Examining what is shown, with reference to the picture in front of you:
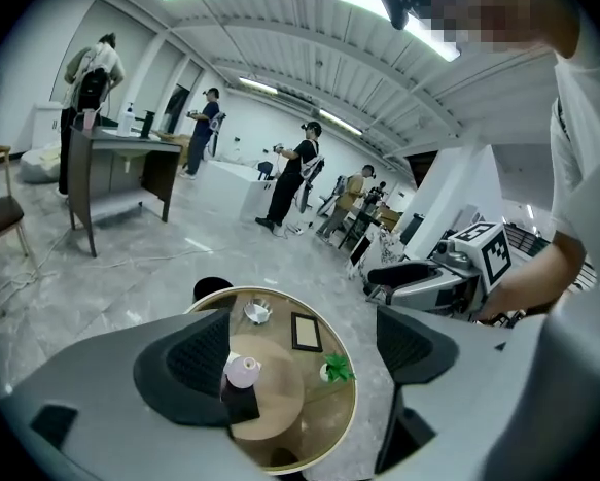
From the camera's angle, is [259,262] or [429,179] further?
[429,179]

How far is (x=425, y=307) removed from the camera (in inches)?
5.06

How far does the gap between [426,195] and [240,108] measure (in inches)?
230.83

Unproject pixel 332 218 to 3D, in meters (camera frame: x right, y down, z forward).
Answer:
(0.626, -0.411, 2.891)

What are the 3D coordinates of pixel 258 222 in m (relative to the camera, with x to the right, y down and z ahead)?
(-0.623, -0.262, 2.303)

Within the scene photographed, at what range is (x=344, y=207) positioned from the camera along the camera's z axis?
2.721 meters

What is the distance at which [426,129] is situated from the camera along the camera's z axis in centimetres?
206.0

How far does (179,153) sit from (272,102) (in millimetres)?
4598

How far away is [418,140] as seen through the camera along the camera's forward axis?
2.457m

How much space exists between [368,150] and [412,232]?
3263 mm

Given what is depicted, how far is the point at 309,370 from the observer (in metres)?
0.407

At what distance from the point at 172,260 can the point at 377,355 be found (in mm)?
1834

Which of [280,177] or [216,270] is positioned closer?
[216,270]

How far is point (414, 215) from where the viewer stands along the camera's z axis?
225.6 cm

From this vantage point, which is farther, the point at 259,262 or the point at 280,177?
the point at 280,177

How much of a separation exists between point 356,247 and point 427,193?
5.368ft

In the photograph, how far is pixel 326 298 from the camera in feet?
5.002

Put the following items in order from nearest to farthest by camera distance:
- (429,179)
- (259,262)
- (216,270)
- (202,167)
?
1. (216,270)
2. (259,262)
3. (429,179)
4. (202,167)

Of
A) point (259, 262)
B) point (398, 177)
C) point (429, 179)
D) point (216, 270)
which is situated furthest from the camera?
point (398, 177)

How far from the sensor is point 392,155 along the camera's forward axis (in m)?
3.560

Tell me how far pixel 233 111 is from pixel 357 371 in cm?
672.6

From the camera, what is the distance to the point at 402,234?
7.828 ft

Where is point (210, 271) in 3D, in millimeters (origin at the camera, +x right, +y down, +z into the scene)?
(-699, 245, 1120)
